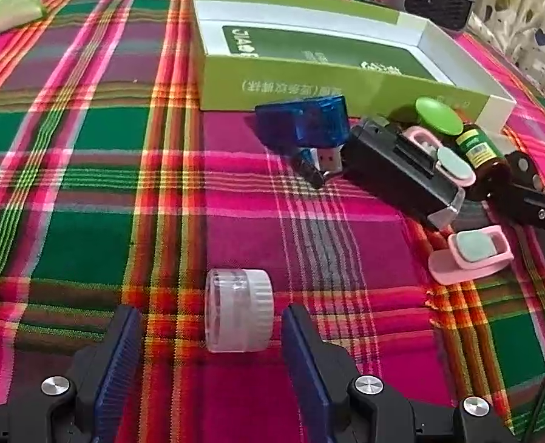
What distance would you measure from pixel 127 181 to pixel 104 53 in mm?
135

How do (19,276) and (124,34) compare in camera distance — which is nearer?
(19,276)

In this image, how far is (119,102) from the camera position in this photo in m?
0.194

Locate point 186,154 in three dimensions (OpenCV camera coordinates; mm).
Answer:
(-42, -33, 177)

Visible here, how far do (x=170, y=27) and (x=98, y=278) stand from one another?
0.231m

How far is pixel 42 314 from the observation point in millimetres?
112

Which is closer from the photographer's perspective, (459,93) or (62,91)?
(62,91)

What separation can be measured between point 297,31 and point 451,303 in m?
0.254

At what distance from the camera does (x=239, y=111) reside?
20.7 centimetres

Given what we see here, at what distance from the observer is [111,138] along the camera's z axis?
0.575ft

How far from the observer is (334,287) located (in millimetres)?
146

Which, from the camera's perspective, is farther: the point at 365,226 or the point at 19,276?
the point at 365,226

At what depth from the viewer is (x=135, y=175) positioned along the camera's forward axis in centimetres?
16.3

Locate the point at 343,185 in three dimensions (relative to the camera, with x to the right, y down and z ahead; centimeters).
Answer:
(3.6, -1.8, 18.5)

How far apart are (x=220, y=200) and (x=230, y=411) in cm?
8.9

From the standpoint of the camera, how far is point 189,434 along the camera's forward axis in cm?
10.1

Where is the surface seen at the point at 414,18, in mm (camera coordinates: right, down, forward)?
(151, -199, 318)

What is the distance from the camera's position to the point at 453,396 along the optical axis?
12.5 cm

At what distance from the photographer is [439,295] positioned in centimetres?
15.4

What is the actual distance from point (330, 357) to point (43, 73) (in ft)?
0.802

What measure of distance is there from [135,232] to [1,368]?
0.076 m

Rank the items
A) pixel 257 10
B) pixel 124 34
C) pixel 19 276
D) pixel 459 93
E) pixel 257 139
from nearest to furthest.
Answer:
pixel 19 276, pixel 257 139, pixel 459 93, pixel 124 34, pixel 257 10

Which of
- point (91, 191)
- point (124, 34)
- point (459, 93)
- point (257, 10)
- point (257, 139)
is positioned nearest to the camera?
point (91, 191)
